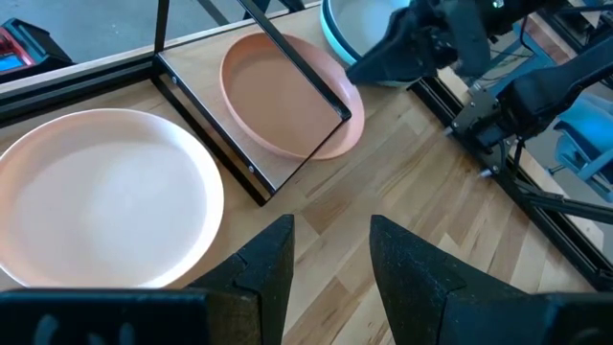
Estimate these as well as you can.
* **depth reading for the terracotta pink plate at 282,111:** 37.8 cm
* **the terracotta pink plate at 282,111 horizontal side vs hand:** left
